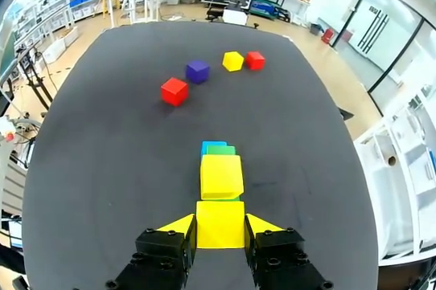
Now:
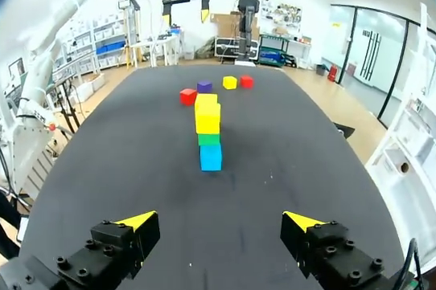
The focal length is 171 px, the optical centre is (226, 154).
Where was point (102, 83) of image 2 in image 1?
[76, 37]
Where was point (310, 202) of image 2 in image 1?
[319, 262]
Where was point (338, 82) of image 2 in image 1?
[332, 45]
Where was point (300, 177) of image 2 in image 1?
[316, 234]
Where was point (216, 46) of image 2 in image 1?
out of view
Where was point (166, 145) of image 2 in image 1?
[154, 199]
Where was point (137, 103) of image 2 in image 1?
[100, 99]
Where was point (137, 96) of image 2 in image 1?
[101, 84]
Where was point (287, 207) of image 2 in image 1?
hidden
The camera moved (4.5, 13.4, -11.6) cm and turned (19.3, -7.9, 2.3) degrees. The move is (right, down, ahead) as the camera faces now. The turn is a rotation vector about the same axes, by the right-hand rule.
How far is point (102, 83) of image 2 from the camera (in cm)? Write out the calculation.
Same point in image 1: (76, 37)
Lens distortion: too large to triangulate
Depth by eye ≈ 251.1 cm
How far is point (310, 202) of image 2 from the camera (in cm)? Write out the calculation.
Same point in image 1: (319, 262)
Lens distortion: too large to triangulate
Depth by eye ≈ 21.9 cm
